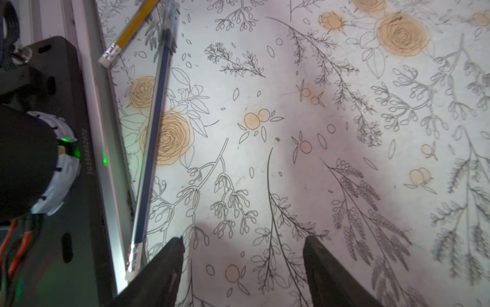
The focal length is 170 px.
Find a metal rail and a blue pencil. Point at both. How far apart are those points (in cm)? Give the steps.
Metal rail: at (106, 128), depth ≈ 13.1 cm
Blue pencil: at (151, 133), depth ≈ 12.6 cm
Gap across the image ≈ 3.7 cm
Depth gap = 13.1 - 12.6 = 0.5 cm
Straight-line distance = √(gap across the image² + depth gap²) = √(3.7² + 0.5²) = 3.7 cm
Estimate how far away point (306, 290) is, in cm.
10.1
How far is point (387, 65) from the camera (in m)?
0.133
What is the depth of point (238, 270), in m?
0.105
